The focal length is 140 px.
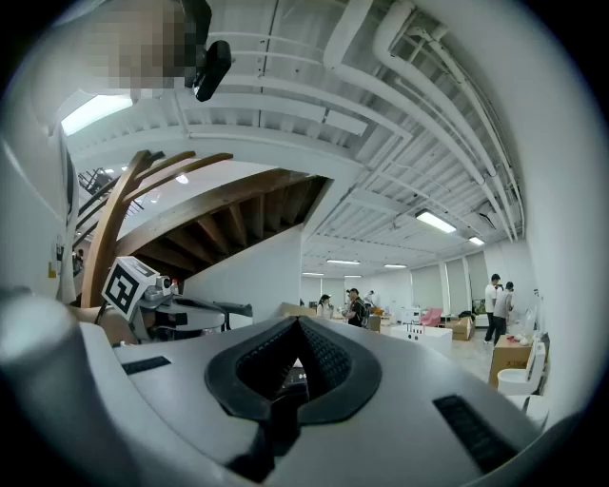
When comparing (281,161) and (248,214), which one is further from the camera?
(248,214)

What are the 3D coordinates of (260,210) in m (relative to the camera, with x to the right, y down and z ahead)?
(-0.433, -0.335, 1.410)

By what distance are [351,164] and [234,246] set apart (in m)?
1.87

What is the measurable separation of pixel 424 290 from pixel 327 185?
18.017 ft

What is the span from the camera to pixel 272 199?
1462mm

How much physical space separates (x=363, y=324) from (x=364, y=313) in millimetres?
230

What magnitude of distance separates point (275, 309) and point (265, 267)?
666 millimetres

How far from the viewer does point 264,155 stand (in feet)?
3.46

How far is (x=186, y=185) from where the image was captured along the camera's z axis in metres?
1.07

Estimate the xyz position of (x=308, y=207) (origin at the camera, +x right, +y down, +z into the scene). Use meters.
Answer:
(0.091, -0.545, 2.148)

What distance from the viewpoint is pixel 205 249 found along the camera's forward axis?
155.8 cm

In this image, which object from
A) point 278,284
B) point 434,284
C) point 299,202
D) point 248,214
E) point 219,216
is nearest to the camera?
point 219,216

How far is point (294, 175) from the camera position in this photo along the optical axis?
3.958 ft

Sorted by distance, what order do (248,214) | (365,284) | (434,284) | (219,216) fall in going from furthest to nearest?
(365,284) → (434,284) → (248,214) → (219,216)

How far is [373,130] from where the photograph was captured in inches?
32.84

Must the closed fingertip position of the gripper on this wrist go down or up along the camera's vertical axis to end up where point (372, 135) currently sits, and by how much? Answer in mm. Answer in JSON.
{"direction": "up", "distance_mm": 867}

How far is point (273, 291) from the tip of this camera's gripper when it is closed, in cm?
219.0

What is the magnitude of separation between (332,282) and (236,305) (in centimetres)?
473.3

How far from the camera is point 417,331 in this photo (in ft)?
8.16

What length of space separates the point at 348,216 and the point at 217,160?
6.912 ft

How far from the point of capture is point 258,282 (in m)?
2.08

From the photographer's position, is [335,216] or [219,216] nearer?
[219,216]

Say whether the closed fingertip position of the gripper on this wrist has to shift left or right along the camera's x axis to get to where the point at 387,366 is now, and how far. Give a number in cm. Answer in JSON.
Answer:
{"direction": "right", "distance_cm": 4.4}

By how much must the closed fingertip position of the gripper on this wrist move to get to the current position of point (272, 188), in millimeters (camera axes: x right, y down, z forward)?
(-239, -500, 1009)

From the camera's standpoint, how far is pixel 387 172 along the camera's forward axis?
1404mm

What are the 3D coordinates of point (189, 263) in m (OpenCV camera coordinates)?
(-1.453, 0.263, 1.565)

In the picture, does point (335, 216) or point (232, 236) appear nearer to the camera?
point (232, 236)
